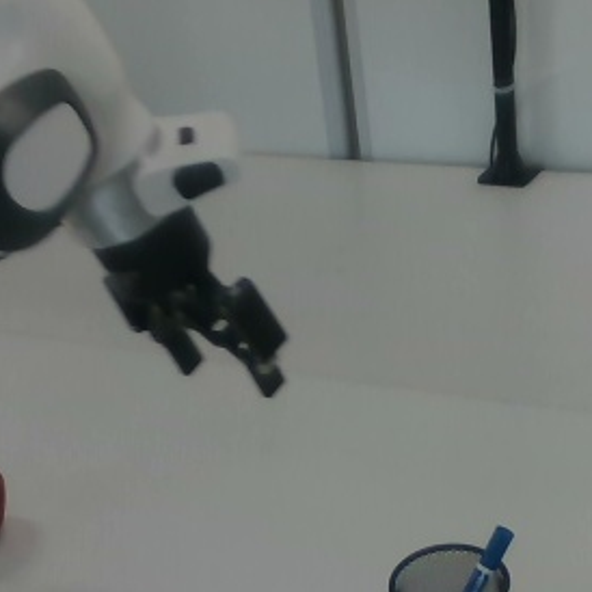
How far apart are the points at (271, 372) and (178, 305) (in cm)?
8.3
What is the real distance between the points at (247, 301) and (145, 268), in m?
0.072
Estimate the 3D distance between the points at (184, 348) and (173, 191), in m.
0.191
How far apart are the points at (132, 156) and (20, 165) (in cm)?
10.5
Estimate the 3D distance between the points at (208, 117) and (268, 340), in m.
0.157
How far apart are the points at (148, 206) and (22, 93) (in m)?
0.123
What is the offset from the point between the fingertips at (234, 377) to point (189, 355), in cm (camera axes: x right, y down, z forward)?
-3.7, -1.8, 2.0
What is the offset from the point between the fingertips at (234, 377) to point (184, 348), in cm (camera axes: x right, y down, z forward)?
-4.0, -2.3, 1.5
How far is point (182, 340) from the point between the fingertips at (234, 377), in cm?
5.2
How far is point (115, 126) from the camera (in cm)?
82.3
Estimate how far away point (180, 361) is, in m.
1.018
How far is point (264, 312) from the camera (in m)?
0.911
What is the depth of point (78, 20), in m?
0.789
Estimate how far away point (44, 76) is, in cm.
76.6
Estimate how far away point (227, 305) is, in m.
0.890
